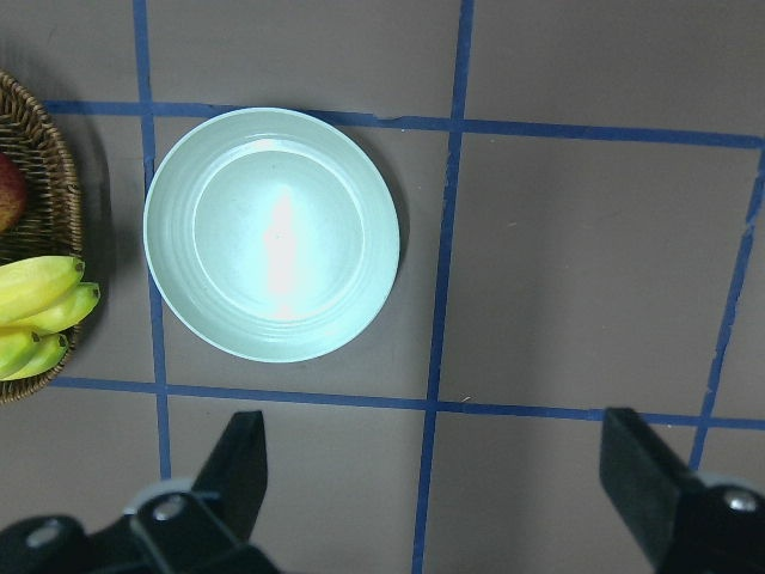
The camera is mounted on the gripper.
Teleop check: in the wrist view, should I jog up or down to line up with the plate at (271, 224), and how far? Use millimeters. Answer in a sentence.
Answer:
Seen from the wrist camera, the plate at (271, 224) sits off the gripper axis vertically, at 27 millimeters up.
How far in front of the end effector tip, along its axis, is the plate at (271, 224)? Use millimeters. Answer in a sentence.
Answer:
Depth-wise, along the approach, the plate at (271, 224) lies in front of the fingers by 298 millimeters.
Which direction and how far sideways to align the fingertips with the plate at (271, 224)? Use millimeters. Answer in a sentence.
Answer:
The arm's lateral step to align the jaws with the plate at (271, 224) is 115 millimeters left.
